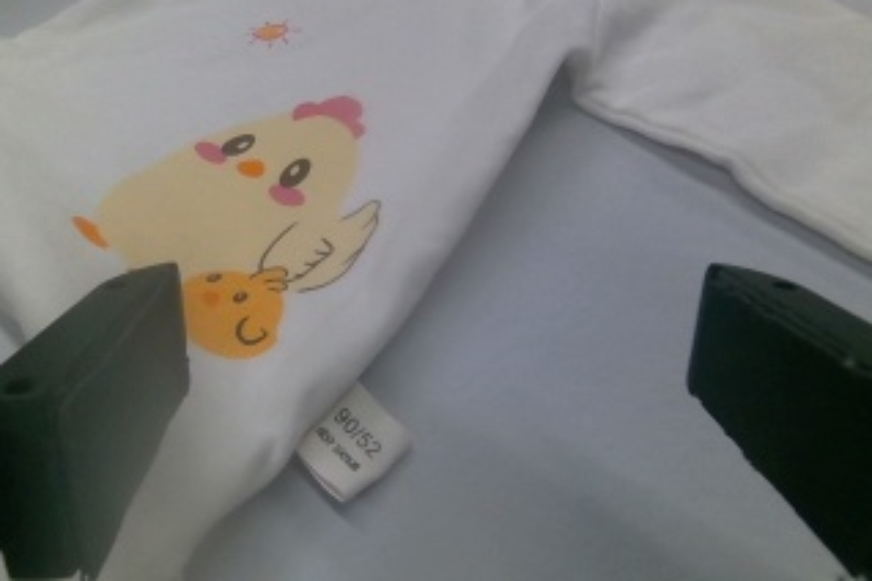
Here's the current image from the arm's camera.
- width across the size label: 2 centimetres
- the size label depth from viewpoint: 14 centimetres
